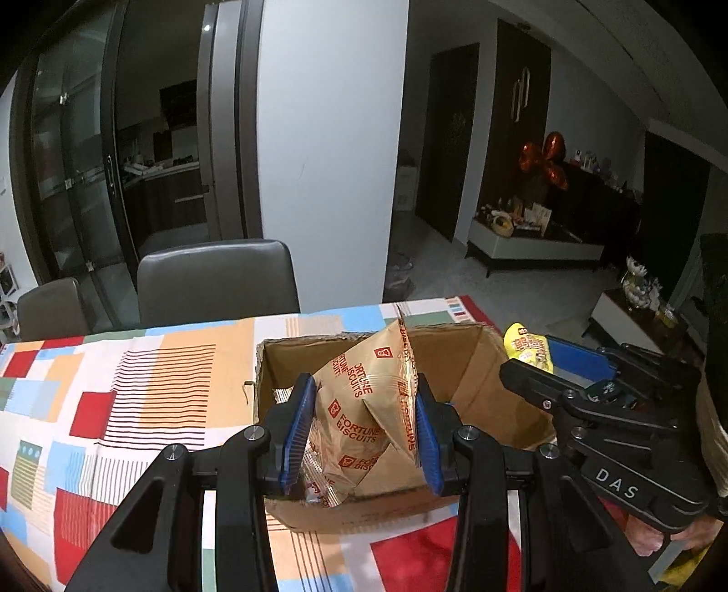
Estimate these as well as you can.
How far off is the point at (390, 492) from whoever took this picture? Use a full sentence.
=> The point at (390, 492) is at a depth of 5.6 in.
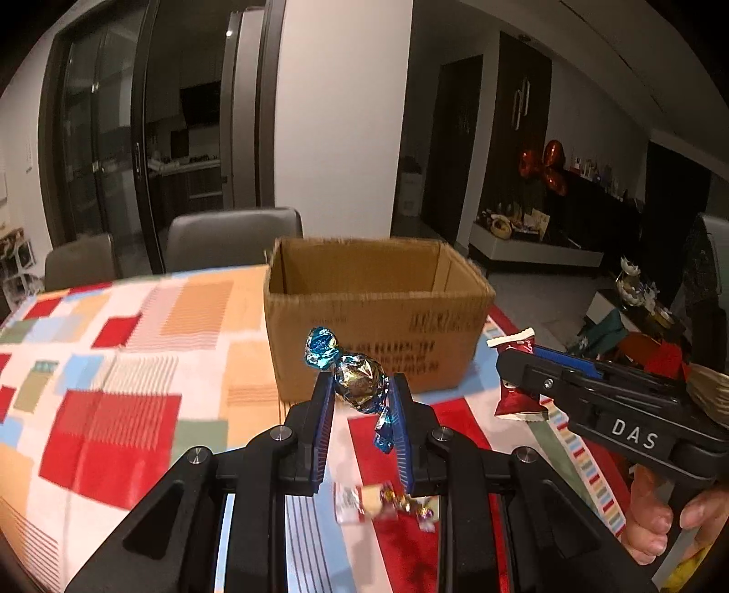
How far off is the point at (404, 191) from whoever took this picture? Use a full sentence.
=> The point at (404, 191) is at a depth of 130.1 in.
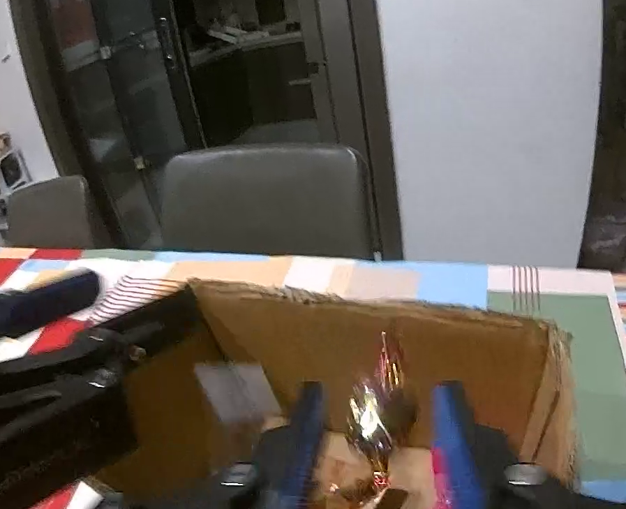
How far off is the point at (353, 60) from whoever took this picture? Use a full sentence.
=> The point at (353, 60) is at a depth of 47.5 in.
